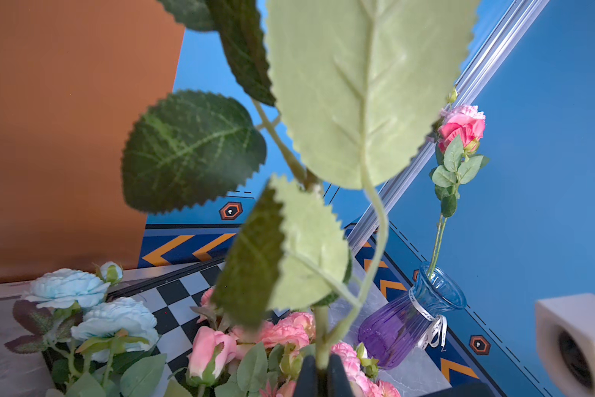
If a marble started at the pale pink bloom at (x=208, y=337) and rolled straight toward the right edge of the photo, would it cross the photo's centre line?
Yes

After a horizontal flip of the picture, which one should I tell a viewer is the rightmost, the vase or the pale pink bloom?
The pale pink bloom

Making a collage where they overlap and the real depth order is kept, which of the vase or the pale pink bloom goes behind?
The vase

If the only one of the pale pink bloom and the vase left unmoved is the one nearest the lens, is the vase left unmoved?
No

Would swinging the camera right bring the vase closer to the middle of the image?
Yes

